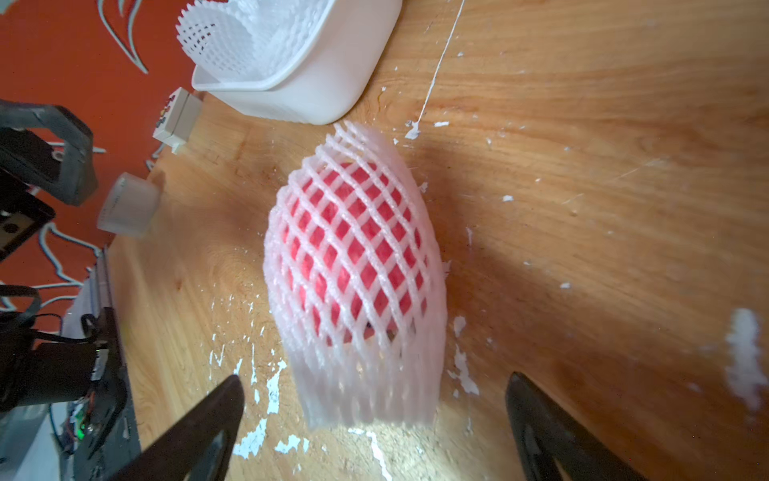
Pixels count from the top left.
What is the projected distance from the fingertips to the round red apple located at [345, 233] along the approach direction? In centimetres, please. Tell me briefly.
Something like 2.9 cm.
Lining up with the round red apple located at [345, 233] — what's the left/right and up/down move for the gripper? In centimetres, please. Answer in a sentence.
That's 1.2 cm left and 4.2 cm up.
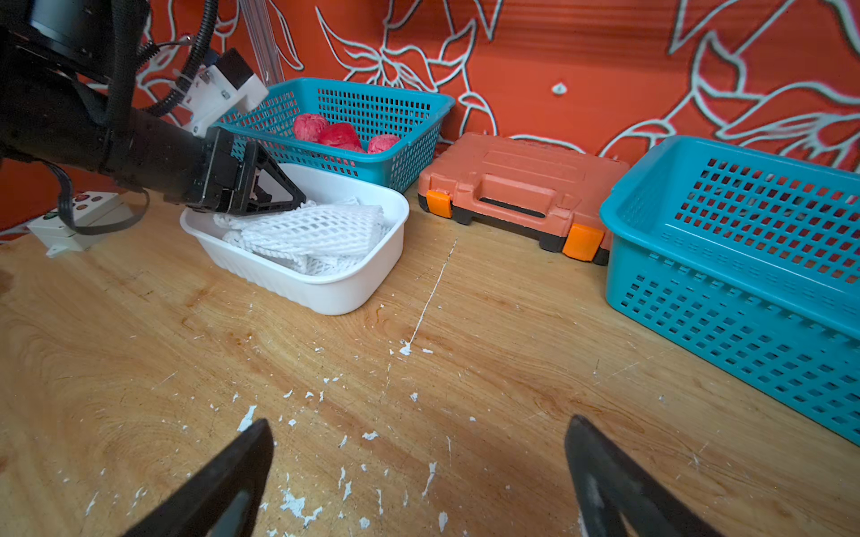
What is the projected distance from the fingertips to the white tray located at [326, 293] along the approach direction? In centimetres, please. Tell me briefly.
Something like 17.8 cm.
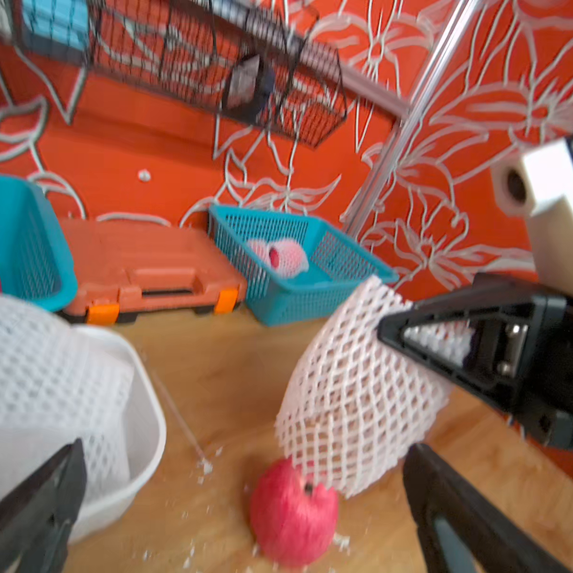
What is the projected distance from the fingertips to the bare apple along the approach direction? In centimetres, please. Tell me briefly.
Something like 8.8 cm.
